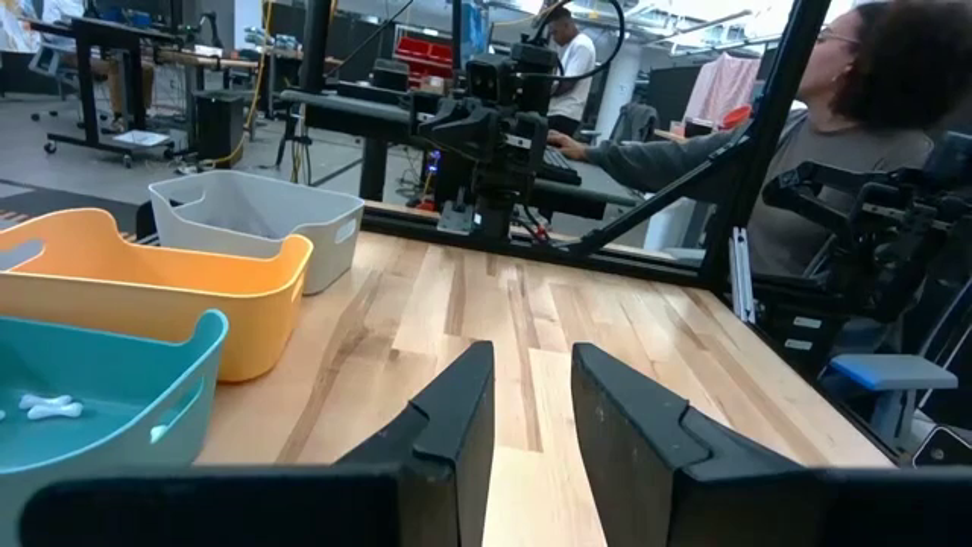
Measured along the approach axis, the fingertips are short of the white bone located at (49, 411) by 15 cm.
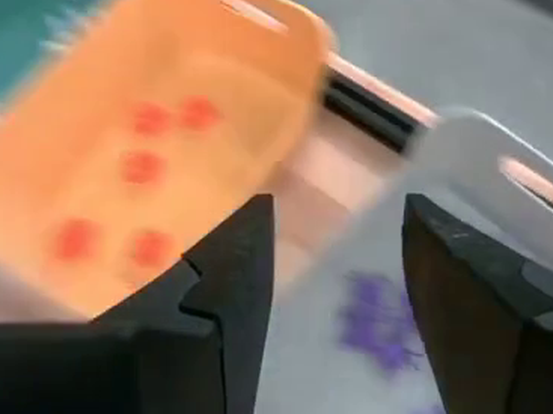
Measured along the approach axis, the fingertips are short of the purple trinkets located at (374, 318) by 13 cm.
